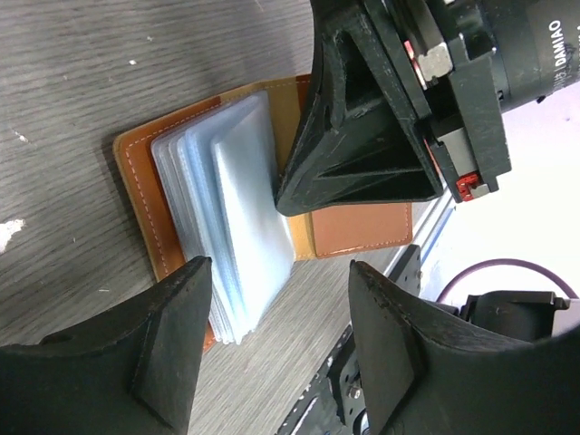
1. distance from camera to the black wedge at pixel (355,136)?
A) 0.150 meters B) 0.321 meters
A)
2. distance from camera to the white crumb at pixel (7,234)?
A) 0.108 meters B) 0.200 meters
A)
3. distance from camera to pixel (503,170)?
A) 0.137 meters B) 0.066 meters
A)
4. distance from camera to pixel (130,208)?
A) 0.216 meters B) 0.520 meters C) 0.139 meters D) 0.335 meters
C)
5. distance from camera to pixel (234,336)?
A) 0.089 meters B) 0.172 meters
B)
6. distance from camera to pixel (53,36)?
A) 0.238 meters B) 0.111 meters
B)
